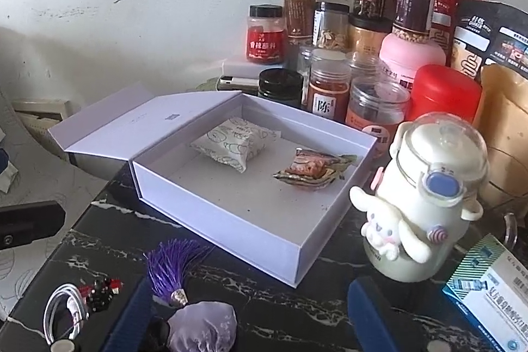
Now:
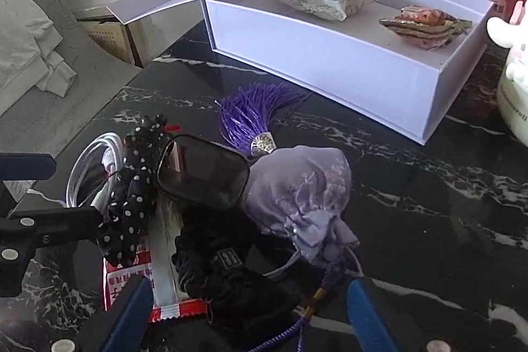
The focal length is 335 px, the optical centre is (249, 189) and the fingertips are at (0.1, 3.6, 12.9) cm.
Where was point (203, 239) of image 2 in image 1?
out of view
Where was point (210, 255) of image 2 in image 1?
out of view
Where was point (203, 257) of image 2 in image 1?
out of view
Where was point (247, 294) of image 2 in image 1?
out of view
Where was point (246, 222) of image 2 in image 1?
out of view
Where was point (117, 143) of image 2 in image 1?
[77, 295]
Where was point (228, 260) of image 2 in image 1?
out of view
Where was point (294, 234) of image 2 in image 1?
out of view
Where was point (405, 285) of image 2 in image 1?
out of view
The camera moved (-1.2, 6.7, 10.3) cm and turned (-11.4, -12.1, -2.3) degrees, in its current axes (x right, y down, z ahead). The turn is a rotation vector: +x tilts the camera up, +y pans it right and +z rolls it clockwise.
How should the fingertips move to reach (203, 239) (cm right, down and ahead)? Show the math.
Same point in image 1: out of view, so can't triangulate
Depth by eye ≈ 16.7 cm
Right of the camera = (x − centre x) × depth ÷ focal length = (203 − 249) × 16.7 ÷ 335 = -2.3 cm
Down from the camera = (y − centre y) × depth ÷ focal length = (239 − 189) × 16.7 ÷ 335 = 2.5 cm
From the fingertips = (right, down, depth) − fingertips = (-2.3, 2.5, 16.7) − (0.1, 3.6, 12.9) = (-2.4, -1.1, 3.8) cm
If I closed now, would that point be between the fingertips? no
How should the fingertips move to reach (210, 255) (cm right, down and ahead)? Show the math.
Same point in image 1: out of view, so can't triangulate
Depth by eye ≈ 16.1 cm
Right of the camera = (x − centre x) × depth ÷ focal length = (210 − 249) × 16.1 ÷ 335 = -1.9 cm
Down from the camera = (y − centre y) × depth ÷ focal length = (255 − 189) × 16.1 ÷ 335 = 3.2 cm
From the fingertips = (right, down, depth) − fingertips = (-1.9, 3.2, 16.1) − (0.1, 3.6, 12.9) = (-2.0, -0.4, 3.2) cm
If I closed now, would that point be between the fingertips? no
